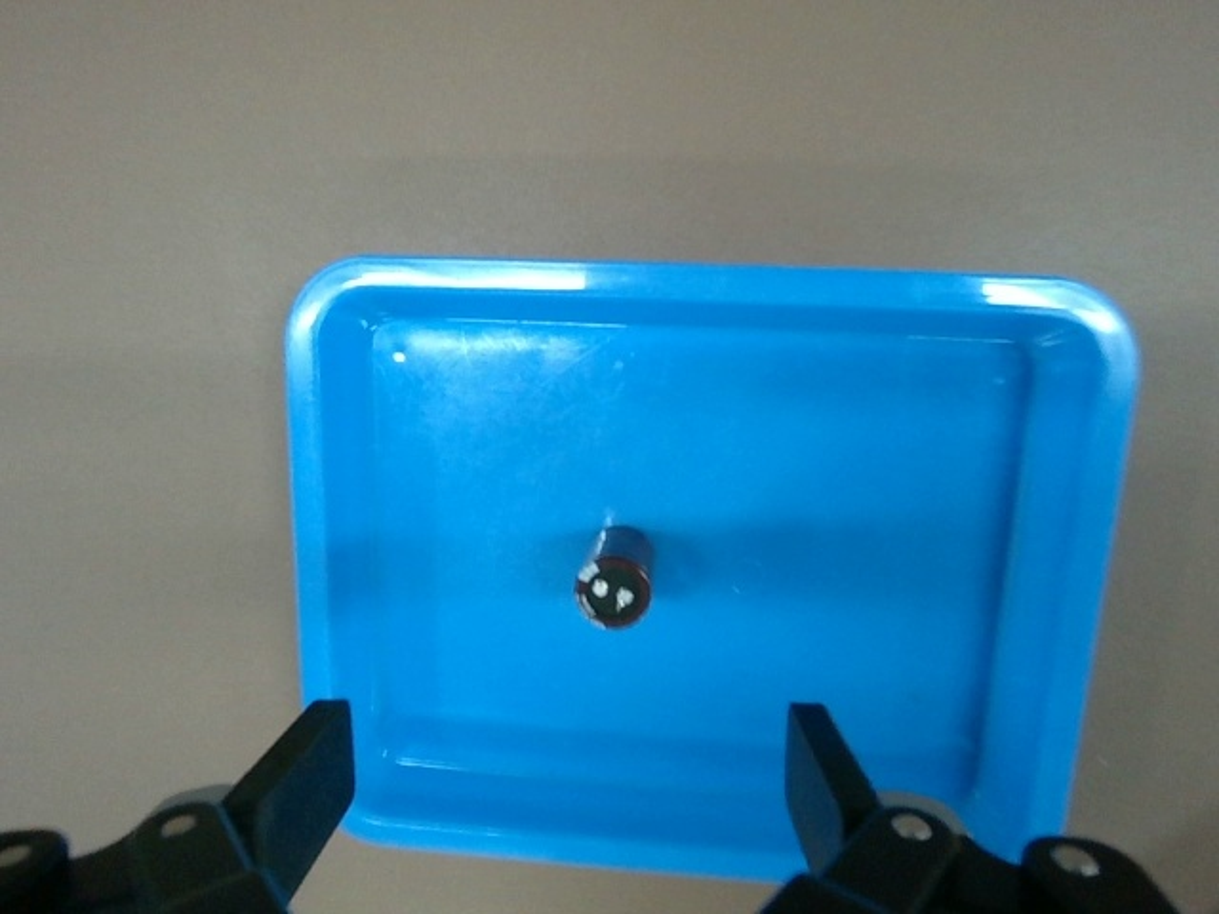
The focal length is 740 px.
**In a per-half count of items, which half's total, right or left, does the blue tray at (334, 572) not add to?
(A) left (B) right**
B

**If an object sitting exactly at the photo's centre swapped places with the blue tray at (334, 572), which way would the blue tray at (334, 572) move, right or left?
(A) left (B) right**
B

